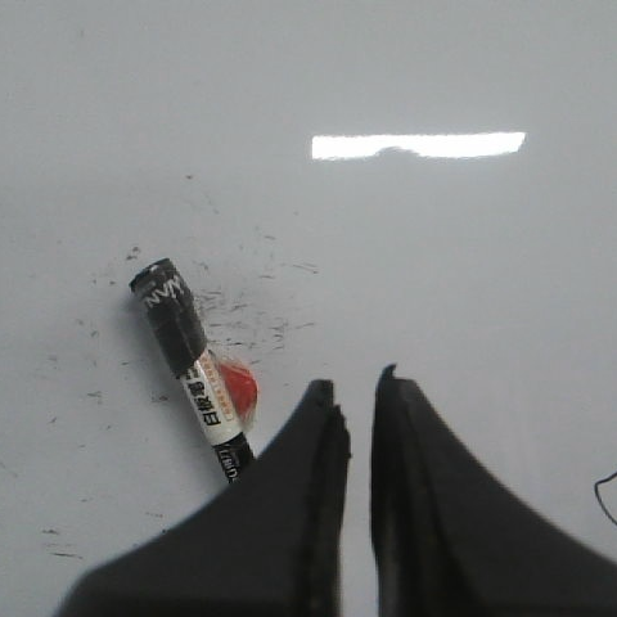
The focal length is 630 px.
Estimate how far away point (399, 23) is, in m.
0.28
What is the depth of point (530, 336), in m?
0.32
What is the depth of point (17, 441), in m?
0.28
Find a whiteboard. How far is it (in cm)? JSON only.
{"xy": [138, 134], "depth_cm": 26.9}
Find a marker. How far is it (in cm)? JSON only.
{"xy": [161, 288], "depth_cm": 26.0}
